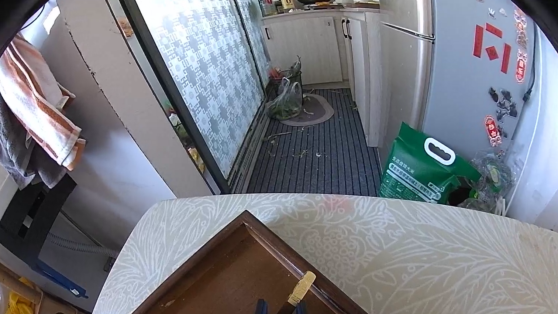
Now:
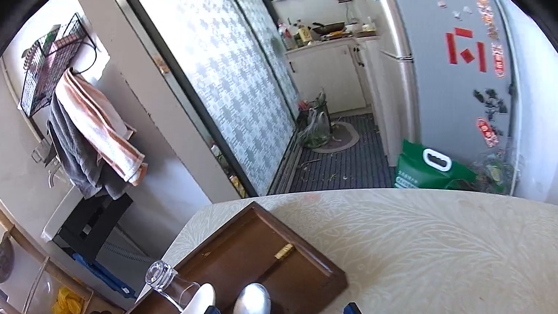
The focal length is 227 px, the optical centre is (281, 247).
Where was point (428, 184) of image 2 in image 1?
[426, 176]
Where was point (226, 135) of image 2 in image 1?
[188, 101]
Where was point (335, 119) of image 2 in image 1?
[307, 91]
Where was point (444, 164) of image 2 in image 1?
[447, 158]
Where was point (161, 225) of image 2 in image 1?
[108, 209]
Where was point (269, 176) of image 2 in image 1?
[234, 150]
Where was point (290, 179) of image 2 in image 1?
[256, 153]
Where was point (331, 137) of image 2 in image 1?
[302, 109]
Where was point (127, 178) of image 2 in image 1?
[60, 161]
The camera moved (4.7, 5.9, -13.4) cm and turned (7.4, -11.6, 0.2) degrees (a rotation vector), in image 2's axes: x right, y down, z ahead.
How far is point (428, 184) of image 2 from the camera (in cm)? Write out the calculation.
In image 1: (426, 176)
Lens distortion: too large to triangulate
Depth ≈ 58.5 cm
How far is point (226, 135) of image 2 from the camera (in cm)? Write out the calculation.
In image 1: (188, 101)
Lens distortion: too large to triangulate
Depth ≈ 82.9 cm
